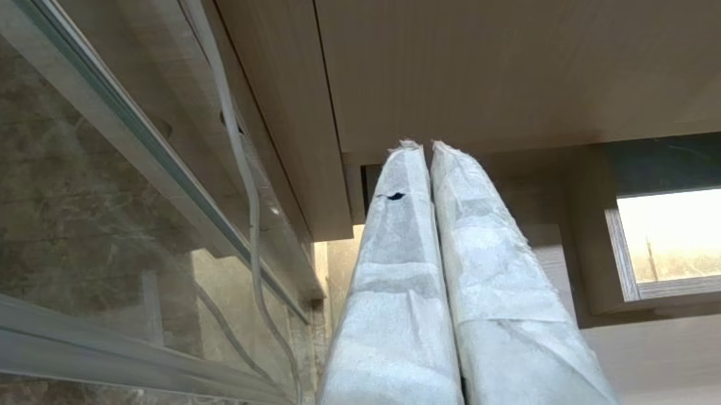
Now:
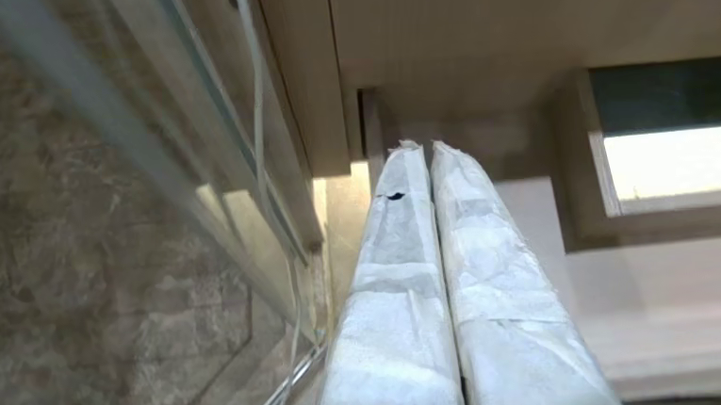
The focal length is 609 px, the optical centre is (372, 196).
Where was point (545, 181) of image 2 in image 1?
[557, 250]
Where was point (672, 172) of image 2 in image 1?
[693, 239]
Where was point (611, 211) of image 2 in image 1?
[628, 295]
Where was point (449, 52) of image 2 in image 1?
[462, 132]
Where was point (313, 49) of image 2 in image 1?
[317, 133]
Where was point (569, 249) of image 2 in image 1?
[585, 322]
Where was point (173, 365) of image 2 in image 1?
out of view
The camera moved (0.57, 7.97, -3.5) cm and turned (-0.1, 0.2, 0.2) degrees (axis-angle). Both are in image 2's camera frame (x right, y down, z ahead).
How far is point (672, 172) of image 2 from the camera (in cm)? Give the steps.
Same point in image 1: (693, 239)
Lens distortion: small
Without the rotation = (693, 239) rotated by (0.1, -0.2, -0.2) degrees = (690, 237)
Disparity in y = 237 - 172 = 65 px
Pixels from centre = 237 - 196 = 41 px
Depth = (focal length · move down - pixels from centre · move ahead) / disparity = (609 · 7.97 - 41 · (-3.5)) / 65 = (4853.73 - (-143.5)) / 65 = 4997.23 / 65 = 76.9 cm
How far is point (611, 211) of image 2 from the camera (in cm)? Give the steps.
Same point in image 1: (628, 295)
Lens distortion: small
Without the rotation = (628, 295) rotated by (0.1, -0.2, -0.2) degrees = (626, 293)
Disparity in y = 293 - 211 = 82 px
Pixels from centre = 293 - 196 = 97 px
Depth = (focal length · move down - pixels from centre · move ahead) / disparity = (609 · 7.97 - 97 · (-3.5)) / 82 = (4853.73 - (-339.5)) / 82 = 5193.23 / 82 = 63.3 cm
